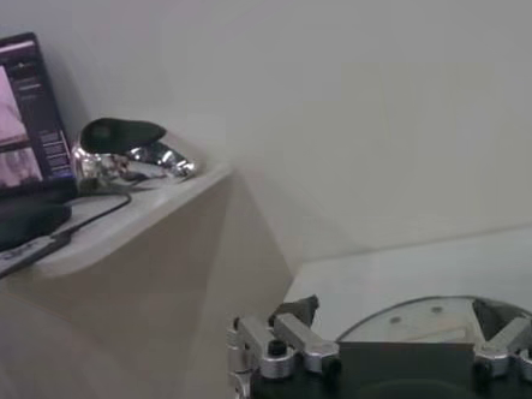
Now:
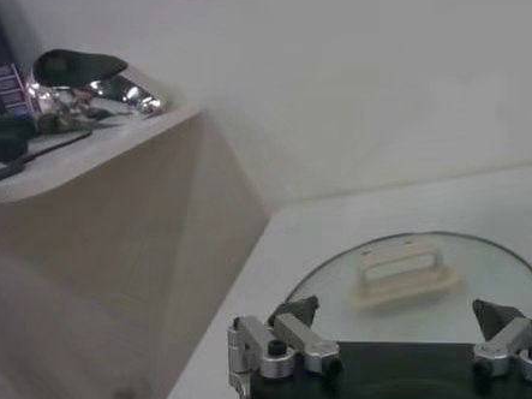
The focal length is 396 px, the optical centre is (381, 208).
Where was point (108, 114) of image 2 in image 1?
[144, 178]
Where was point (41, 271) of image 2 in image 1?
[69, 323]
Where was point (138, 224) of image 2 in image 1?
[165, 278]
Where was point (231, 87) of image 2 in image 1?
[260, 149]
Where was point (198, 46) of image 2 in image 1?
[231, 112]
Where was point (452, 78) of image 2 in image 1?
[475, 140]
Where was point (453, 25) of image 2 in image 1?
[475, 91]
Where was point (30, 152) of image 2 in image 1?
[74, 220]
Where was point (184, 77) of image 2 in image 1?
[217, 140]
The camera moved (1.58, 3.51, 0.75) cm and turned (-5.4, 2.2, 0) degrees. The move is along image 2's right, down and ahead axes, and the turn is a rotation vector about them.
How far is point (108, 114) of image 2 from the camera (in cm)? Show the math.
Match in image 1: (144, 178)
Lens distortion: small
Without the rotation = (144, 178) rotated by (5.4, -2.2, 0) degrees = (120, 139)
Parallax in y = 139 - 114 = 25 px
Pixels from centre = 139 - 208 = -69 px
Depth = (focal length * move down - pixels from centre * move ahead) / parallax = (396 * 3.51 - (-69) * 0.75) / 25 = (1389.96 - (-51.75)) / 25 = 1441.71 / 25 = 57.7 cm
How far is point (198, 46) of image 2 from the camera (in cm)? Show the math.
Match in image 1: (231, 112)
Lens distortion: small
Without the rotation = (231, 112) rotated by (5.4, -2.2, 0) degrees = (209, 70)
Parallax in y = 70 - 46 = 24 px
Pixels from centre = 70 - 208 = -138 px
Depth = (focal length * move down - pixels from centre * move ahead) / parallax = (396 * 3.51 - (-138) * 0.75) / 24 = (1389.96 - (-103.5)) / 24 = 1493.46 / 24 = 62.2 cm
